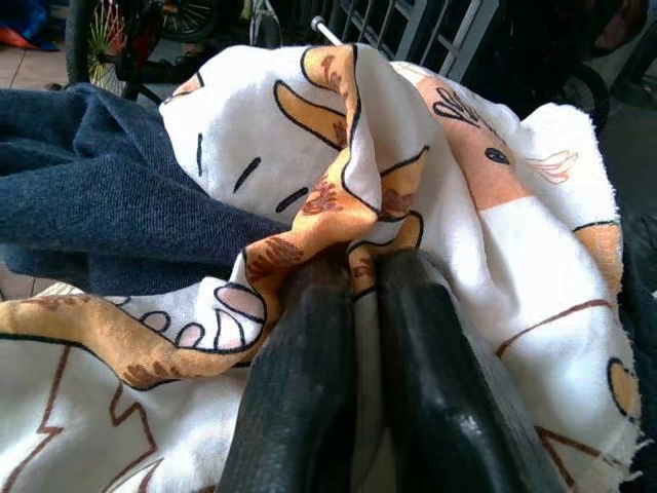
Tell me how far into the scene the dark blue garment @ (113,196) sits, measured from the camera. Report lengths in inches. 3.5 inches
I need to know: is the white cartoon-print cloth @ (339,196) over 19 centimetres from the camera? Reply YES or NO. NO
